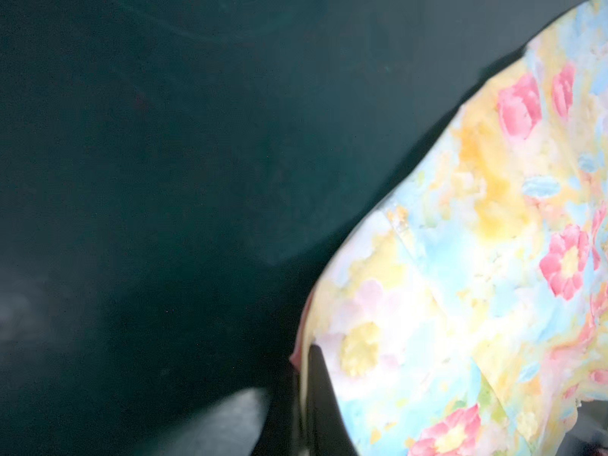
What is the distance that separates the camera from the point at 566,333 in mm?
192

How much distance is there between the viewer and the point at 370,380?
4.16 inches

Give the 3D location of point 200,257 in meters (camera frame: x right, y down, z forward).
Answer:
(-0.031, 0.008, 0.076)

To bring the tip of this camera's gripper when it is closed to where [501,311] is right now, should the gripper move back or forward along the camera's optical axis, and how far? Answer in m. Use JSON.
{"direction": "forward", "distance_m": 0.054}

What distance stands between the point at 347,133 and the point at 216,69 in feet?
0.156

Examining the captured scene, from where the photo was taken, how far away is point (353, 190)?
0.098m

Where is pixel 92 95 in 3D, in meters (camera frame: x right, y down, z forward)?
(-0.050, -0.029, 0.059)

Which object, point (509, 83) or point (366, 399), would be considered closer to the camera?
point (366, 399)

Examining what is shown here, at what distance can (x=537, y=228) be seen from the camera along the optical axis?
0.152 metres

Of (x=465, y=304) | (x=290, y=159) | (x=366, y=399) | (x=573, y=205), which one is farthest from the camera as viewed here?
(x=573, y=205)

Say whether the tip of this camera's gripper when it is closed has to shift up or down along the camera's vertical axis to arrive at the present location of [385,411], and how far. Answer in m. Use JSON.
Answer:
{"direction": "down", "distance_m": 0.026}

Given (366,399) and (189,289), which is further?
(366,399)

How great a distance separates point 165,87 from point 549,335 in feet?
0.847

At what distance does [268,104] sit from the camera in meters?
0.078

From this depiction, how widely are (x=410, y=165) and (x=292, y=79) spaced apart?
0.205ft

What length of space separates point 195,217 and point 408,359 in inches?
4.22

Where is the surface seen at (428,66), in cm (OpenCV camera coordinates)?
(5.3, -6.4, 10.8)

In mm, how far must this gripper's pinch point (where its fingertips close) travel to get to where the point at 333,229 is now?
50

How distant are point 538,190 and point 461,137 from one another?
73mm

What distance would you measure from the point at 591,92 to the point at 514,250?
0.444 ft

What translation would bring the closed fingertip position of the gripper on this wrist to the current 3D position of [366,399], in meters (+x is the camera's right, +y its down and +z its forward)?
(0.027, 0.017, 0.010)

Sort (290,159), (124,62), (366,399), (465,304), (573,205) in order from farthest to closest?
(573,205), (465,304), (366,399), (290,159), (124,62)

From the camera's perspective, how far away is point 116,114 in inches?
2.42

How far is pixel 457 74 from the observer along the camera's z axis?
11.7 cm

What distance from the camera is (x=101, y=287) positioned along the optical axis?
0.066 m

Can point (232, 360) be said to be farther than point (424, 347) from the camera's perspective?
No

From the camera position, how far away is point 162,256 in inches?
2.79
